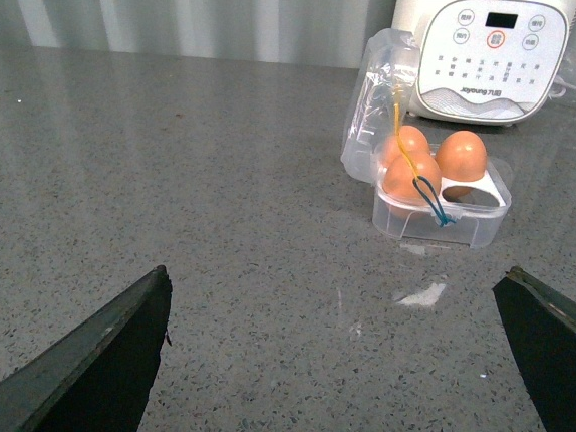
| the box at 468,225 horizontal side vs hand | right |
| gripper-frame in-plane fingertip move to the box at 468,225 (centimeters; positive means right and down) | [12, 10] |
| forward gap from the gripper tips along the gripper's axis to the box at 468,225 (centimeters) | 17 |
